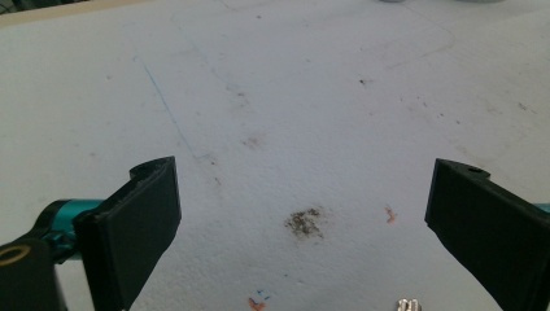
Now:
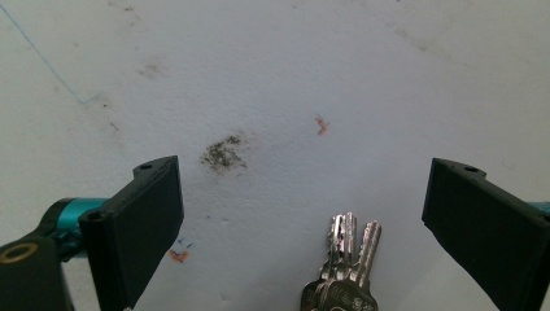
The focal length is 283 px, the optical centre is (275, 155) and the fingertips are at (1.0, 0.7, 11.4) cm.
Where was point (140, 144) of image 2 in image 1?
[236, 200]
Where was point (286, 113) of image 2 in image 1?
[359, 198]
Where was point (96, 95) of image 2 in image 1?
[207, 154]
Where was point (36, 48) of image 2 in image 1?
[170, 111]
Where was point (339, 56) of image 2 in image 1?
[407, 159]
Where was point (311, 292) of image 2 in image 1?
out of view
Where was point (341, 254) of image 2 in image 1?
out of view
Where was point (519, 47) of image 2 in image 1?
out of view
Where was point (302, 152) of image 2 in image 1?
[373, 235]
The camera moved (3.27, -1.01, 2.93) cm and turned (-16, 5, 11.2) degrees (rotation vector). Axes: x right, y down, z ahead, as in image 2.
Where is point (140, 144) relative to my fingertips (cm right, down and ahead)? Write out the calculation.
Same point in image 1: (236, 200)
Lens distortion: small
Without the rotation = (236, 200) rotated by (16, -5, -11.2) degrees = (213, 130)
Disparity in x = 213 - 140 = 73 px
Pixels from centre = 213 - 275 = -62 px
Depth = (focal length · move right - pixels from centre · move ahead) / disparity = (283 · 3.27 - (-62) · 2.93) / 73 = (925.41 - (-181.66)) / 73 = 1107.07 / 73 = 15.2 cm
Right of the camera = (x - centre x) · depth / focal length = (140 - 275) · 15.2 / 283 = -7.3 cm
Down from the camera = (y - centre y) · depth / focal length = (144 - 155) · 15.2 / 283 = -0.6 cm
From the fingertips = (right, down, depth) - fingertips = (-7.3, -0.6, 15.2) - (1.0, 0.7, 11.4) = (-8.3, -1.3, 3.8) cm
Is that point where the fingertips would close? no
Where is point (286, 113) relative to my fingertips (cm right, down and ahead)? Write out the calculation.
Same point in image 1: (359, 198)
Lens distortion: small
Without the rotation = (359, 198) rotated by (16, -5, -11.2) degrees = (332, 104)
Disparity in x = 332 - 286 = 46 px
Pixels from centre = 332 - 275 = 57 px
Depth = (focal length · move right - pixels from centre · move ahead) / disparity = (283 · 3.27 - 57 · 2.93) / 46 = (925.41 - 167.01) / 46 = 758.4 / 46 = 16.5 cm
Right of the camera = (x - centre x) · depth / focal length = (286 - 275) · 16.5 / 283 = 0.6 cm
Down from the camera = (y - centre y) · depth / focal length = (113 - 155) · 16.5 / 283 = -2.4 cm
From the fingertips = (right, down, depth) - fingertips = (0.6, -2.4, 16.5) - (1.0, 0.7, 11.4) = (-0.4, -3.1, 5.1) cm
Is that point where the fingertips would close? no
